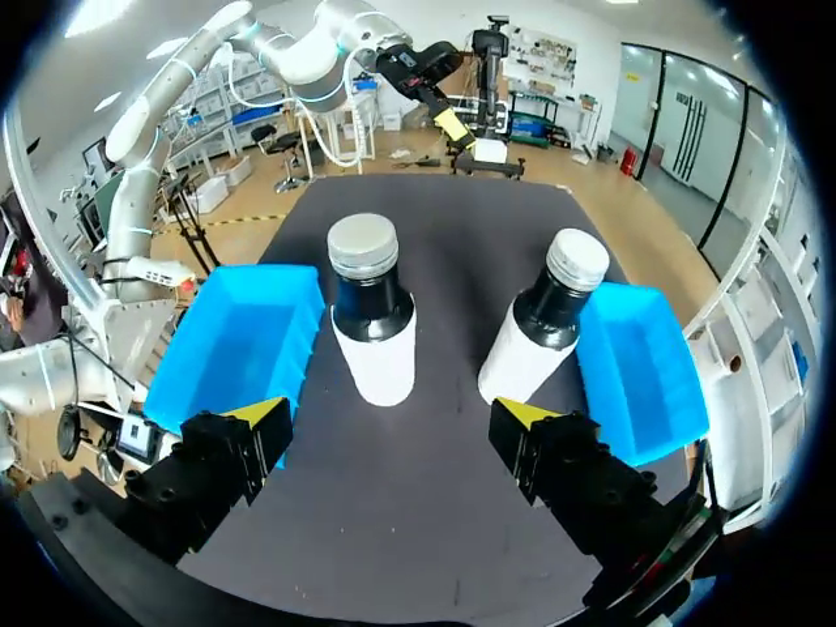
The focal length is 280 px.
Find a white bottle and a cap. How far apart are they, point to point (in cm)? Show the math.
White bottle: pixel (536, 340), depth ≈ 17.9 cm
Cap: pixel (363, 238), depth ≈ 14.3 cm
Offset across the image ≈ 13.0 cm
Depth offset = 17.9 − 14.3 = 3.6 cm
Total distance = √(offset across the image² + depth offset²) = √(13.0² + 3.6²) = 13.5 cm
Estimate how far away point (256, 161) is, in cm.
283.5
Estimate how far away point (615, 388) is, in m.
0.212
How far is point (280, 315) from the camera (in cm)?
35.0
